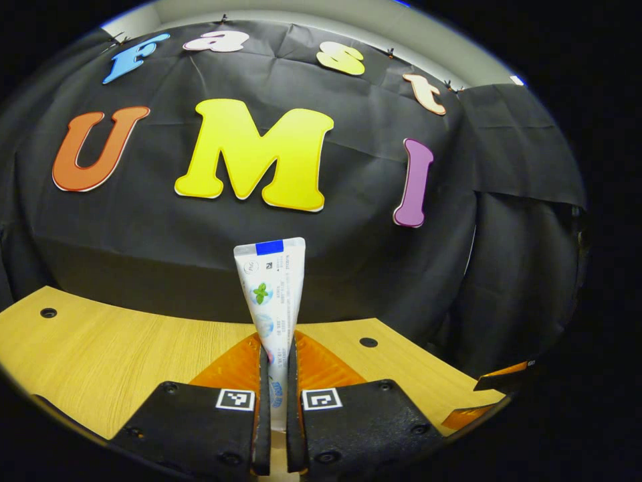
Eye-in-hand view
What's the range from the camera to the spot at column 364, row 216? Reply in plain English.
Answer:
Around 54 cm.
Estimate how far the spot at column 138, row 218 lies from the spot at column 277, row 331 in the physical scene. Reply in plain English.
Answer:
Around 43 cm.
How far away from the viewer does the spot at column 363, row 135 sit? Reply in plain English.
Answer:
Roughly 49 cm.
Is the spot at column 445, row 168 at less than 30 cm from the camera? Reply YES or NO.
Answer:
NO
Estimate how far from the lens the spot at column 453, row 266 is. Reply in plain English.
Answer:
79 cm.
